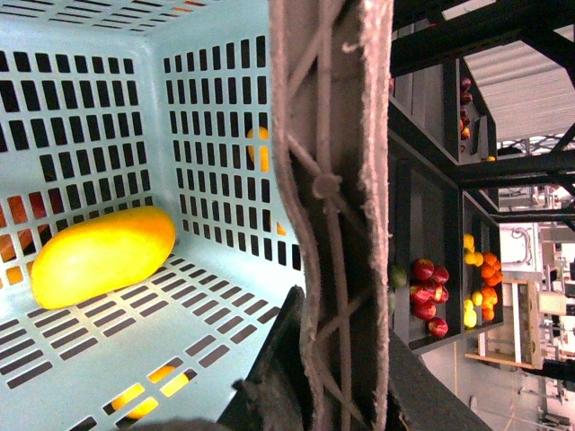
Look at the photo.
**Question:** Need depth of pixel (274, 59) from the camera. (Unit: millimeters) Roughly is fine.
**Answer:** 64

**Question:** In terms of depth, which comes first from the camera: pixel (39, 217) or pixel (16, 375)?
**Answer:** pixel (16, 375)

**Question:** distance from camera to pixel (252, 224) in millimeters? Roughly is fine.
**Answer:** 309

**Question:** hey which is further back, pixel (163, 140) or pixel (23, 333)
**Answer:** pixel (163, 140)

**Question:** What's the camera depth reading for pixel (215, 88) in millimeters? Roughly is fine.
**Answer:** 284

**Question:** From pixel (23, 333), how far is pixel (16, 375) in millimeters? Roughly is fine.
**Answer:** 41

